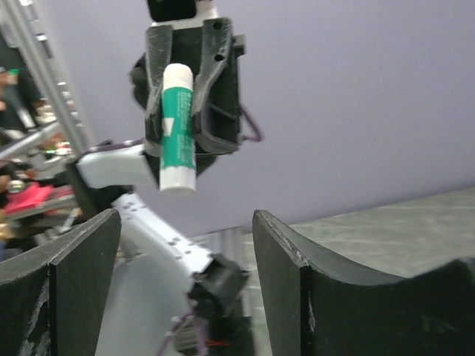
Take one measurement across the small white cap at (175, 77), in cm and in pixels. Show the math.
Actual size ≈ 1.7 cm
Opposite edges: (163, 77), (193, 77)
Size in pixels = 193 − 163 = 30 px
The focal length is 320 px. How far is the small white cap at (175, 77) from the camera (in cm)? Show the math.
Depth = focal length × actual size ÷ size in pixels = 320 × 1.7 ÷ 30 = 18.1 cm
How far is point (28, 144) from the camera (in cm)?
81.8
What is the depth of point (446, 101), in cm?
67.4
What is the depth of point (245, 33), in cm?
62.6
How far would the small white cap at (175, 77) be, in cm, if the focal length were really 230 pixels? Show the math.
Depth = focal length × actual size ÷ size in pixels = 230 × 1.7 ÷ 30 = 13.0 cm
